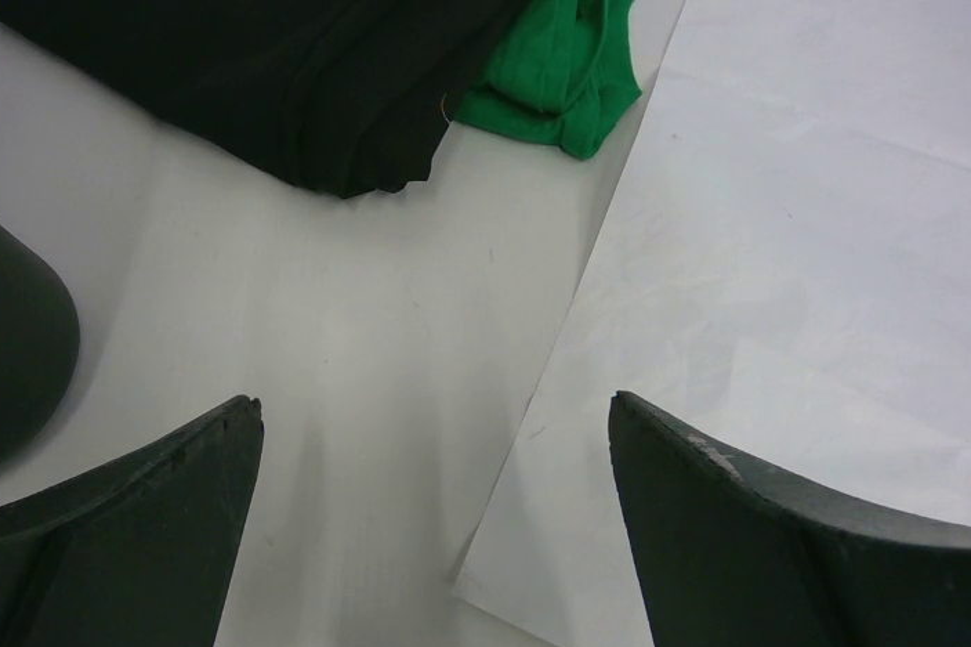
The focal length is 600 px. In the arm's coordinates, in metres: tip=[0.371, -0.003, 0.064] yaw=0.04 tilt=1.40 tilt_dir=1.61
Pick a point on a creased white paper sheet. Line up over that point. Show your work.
Creased white paper sheet: at (796, 304)
Spot straight below the gripper: (433, 470)
Gap right in the image ≈ 0.138 m
Gap up in the image ≈ 0.063 m
Image right, in the arm's axes = (cos(yaw), sin(yaw)) = (cos(0.04), sin(0.04)) = (0.999, 0.040)
Image up, in the arm's axes = (-sin(yaw), cos(yaw)) = (-0.040, 0.999)
Move = gap right × image right + gap up × image up = 0.138 × (0.999, 0.040) + 0.063 × (-0.040, 0.999) = (0.135, 0.068) m
Target = tip + move = (0.371, -0.003) + (0.135, 0.068) = (0.506, 0.065) m
Length of the move = √(0.135² + 0.068²) = 0.151 m
Already lined up (within 0.02 m)? 0.151 ≥ 0.02, so no
